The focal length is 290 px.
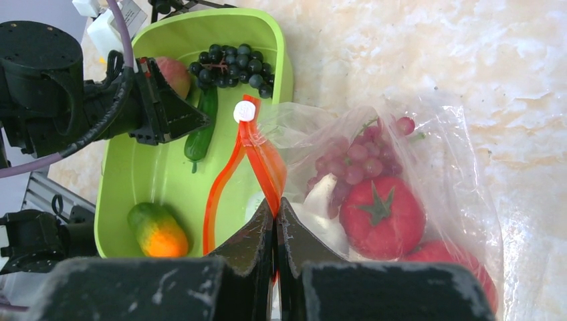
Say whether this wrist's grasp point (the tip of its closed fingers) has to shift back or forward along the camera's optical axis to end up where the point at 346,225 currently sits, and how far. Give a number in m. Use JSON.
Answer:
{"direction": "forward", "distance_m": 0.118}

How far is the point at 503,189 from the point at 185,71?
426mm

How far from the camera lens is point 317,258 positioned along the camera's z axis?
0.075m

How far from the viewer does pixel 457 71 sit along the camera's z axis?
0.300 metres

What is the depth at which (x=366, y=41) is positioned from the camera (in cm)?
34.7

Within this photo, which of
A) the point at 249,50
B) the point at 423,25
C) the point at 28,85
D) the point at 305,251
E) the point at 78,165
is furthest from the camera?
the point at 78,165

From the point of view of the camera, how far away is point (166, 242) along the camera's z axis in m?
0.395

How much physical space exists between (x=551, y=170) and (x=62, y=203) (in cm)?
78.4

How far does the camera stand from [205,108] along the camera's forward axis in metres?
0.428

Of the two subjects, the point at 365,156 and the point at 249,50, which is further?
the point at 249,50

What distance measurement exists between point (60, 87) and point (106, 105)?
6.4 cm

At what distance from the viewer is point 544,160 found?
261mm

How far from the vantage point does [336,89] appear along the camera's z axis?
0.358 meters

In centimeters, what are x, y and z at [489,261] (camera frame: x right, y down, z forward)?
(19.5, 9.4, 27.1)

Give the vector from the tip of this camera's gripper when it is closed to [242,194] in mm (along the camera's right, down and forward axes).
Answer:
(-53, 24, 252)

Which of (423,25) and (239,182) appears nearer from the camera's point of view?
(423,25)

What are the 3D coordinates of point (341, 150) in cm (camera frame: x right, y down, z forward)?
(5.9, -1.2, 30.0)

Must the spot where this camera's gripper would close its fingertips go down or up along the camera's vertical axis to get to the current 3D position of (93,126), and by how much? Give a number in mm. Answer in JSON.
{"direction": "up", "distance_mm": 56}

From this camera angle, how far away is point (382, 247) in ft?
0.849

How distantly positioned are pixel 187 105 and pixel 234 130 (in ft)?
0.243

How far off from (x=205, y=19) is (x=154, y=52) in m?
0.121

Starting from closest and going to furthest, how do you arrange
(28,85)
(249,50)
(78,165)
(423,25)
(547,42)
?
(28,85), (547,42), (423,25), (249,50), (78,165)

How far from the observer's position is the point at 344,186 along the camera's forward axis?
0.282 m

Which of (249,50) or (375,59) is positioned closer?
(375,59)

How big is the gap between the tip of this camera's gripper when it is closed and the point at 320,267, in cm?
11.6

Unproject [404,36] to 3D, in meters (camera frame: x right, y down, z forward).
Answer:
(0.138, -0.144, 0.328)

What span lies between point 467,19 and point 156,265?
37.6cm
